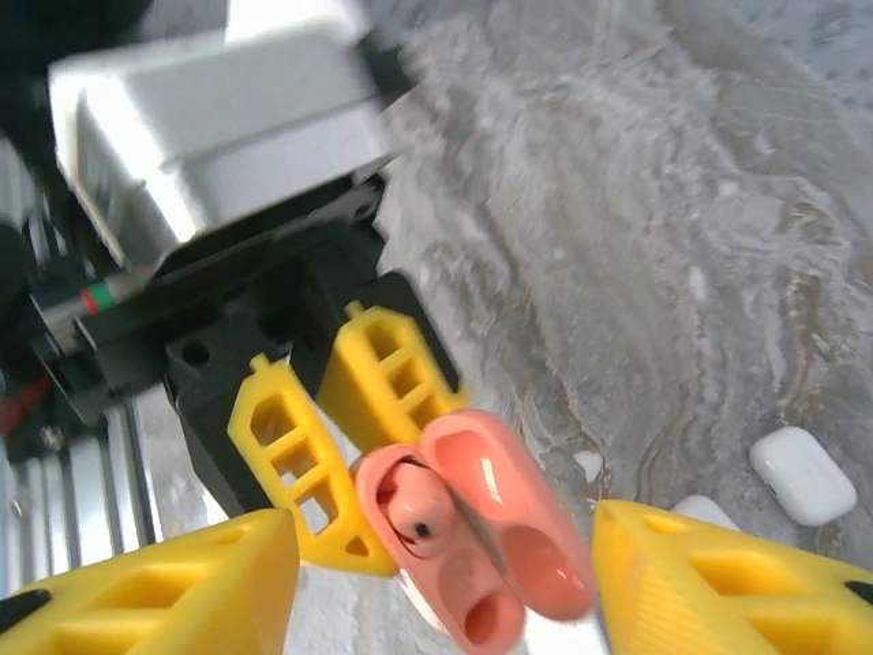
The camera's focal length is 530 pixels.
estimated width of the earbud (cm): 1.5
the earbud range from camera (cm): 12.2
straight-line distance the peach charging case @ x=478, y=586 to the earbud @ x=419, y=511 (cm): 2.8
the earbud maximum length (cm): 2.2
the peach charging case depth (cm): 13.2
